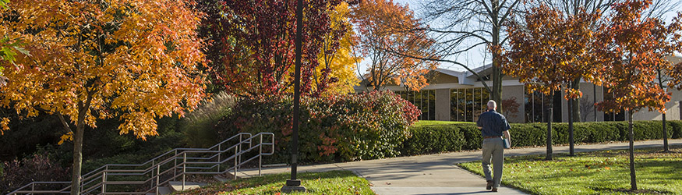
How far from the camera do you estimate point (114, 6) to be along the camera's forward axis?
8.41 metres

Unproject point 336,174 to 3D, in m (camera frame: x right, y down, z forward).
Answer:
(-0.10, 1.57, 9.80)

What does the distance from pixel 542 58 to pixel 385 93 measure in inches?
178

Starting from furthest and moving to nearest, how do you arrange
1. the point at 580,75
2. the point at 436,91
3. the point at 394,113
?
the point at 436,91 → the point at 394,113 → the point at 580,75

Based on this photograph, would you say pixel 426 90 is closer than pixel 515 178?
No

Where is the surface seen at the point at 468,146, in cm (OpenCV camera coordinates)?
(427, 163, 1595)

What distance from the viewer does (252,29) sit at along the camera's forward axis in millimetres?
14711

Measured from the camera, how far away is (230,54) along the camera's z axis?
14875mm

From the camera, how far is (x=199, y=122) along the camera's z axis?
44.4ft

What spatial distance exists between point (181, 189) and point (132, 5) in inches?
144

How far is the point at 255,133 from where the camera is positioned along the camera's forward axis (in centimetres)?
1179

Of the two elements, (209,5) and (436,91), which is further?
(436,91)

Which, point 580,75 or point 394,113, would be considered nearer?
point 580,75

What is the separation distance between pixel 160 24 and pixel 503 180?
22.3 feet

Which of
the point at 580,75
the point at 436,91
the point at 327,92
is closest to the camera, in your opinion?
the point at 580,75

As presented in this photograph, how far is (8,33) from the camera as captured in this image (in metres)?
7.43

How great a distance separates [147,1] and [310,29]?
22.8ft

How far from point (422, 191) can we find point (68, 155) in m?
12.2

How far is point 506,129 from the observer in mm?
7812

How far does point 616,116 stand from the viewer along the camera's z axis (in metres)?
31.0

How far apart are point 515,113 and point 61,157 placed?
25.3 m

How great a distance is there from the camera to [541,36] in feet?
39.3

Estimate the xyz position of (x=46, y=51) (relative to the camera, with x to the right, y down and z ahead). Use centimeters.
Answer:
(-460, -72, 745)
